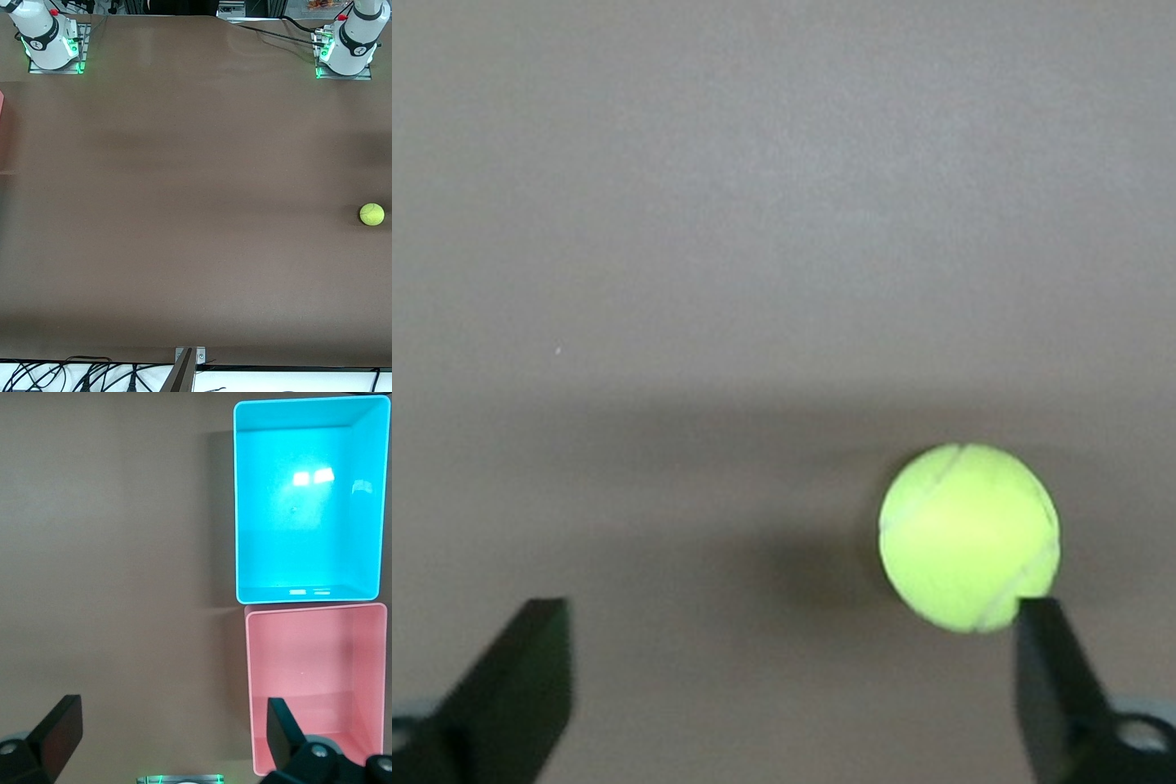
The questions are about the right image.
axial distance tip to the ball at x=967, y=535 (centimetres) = 12.7
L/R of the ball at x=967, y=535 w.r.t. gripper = right
